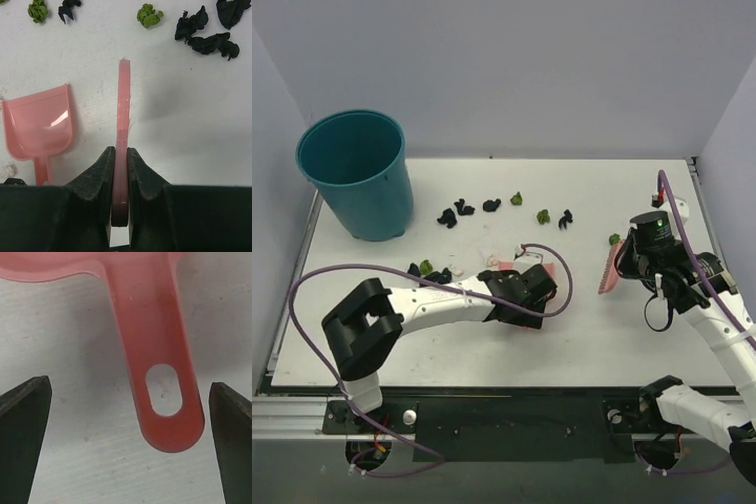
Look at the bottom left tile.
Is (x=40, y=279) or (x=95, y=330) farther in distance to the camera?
(x=95, y=330)

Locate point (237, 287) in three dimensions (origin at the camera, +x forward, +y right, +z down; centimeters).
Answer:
(17.0, 5.4, -4.3)

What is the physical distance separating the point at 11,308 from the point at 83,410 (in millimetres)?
65

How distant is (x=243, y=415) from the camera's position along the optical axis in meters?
0.104

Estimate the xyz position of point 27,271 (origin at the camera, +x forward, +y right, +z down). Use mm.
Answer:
(136, -37, -40)

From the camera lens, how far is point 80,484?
0.724ft

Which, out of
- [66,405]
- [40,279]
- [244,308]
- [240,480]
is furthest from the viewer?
[66,405]

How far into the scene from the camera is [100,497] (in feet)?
0.738

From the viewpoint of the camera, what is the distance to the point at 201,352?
0.185m

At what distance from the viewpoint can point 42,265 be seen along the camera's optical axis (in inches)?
5.88

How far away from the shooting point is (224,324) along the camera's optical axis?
7.03 inches

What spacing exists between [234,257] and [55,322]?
0.297 feet

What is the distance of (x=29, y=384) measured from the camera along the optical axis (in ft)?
0.447

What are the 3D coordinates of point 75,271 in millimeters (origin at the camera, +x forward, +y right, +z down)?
(134, -19, -40)

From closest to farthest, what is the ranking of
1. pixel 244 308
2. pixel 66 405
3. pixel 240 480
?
pixel 240 480
pixel 244 308
pixel 66 405

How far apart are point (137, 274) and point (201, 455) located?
0.119 meters

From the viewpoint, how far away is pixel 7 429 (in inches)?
4.32

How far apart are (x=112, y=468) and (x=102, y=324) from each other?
8.6 centimetres

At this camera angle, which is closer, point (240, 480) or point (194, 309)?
point (240, 480)

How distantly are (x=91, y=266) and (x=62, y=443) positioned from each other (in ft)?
0.359

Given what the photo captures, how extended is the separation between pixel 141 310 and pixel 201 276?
45 mm

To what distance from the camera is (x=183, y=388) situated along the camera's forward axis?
0.148 metres

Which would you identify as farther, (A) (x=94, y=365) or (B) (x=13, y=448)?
(A) (x=94, y=365)
